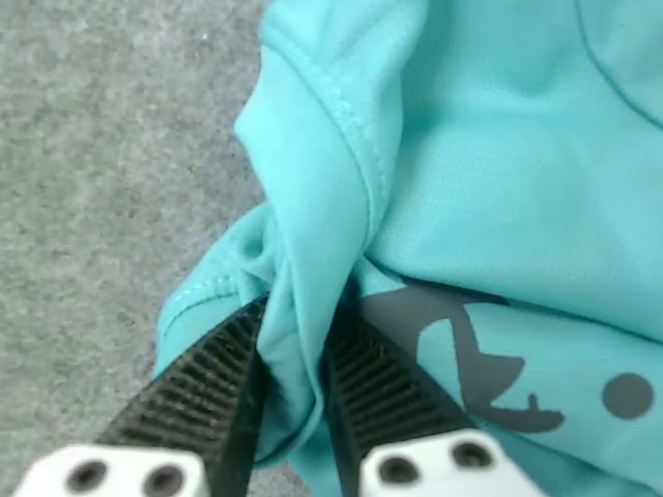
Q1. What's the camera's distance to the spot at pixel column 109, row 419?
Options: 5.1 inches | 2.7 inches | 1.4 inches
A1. 5.1 inches

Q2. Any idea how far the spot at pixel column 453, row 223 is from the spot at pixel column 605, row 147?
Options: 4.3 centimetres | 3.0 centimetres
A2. 4.3 centimetres

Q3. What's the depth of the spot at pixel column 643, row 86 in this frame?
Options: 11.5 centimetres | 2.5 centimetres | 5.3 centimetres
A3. 11.5 centimetres

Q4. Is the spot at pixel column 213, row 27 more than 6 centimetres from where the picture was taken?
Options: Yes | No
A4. Yes

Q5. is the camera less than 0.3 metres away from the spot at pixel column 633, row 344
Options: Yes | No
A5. Yes

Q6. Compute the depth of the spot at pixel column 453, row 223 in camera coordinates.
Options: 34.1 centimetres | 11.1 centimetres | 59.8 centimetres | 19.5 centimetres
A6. 11.1 centimetres

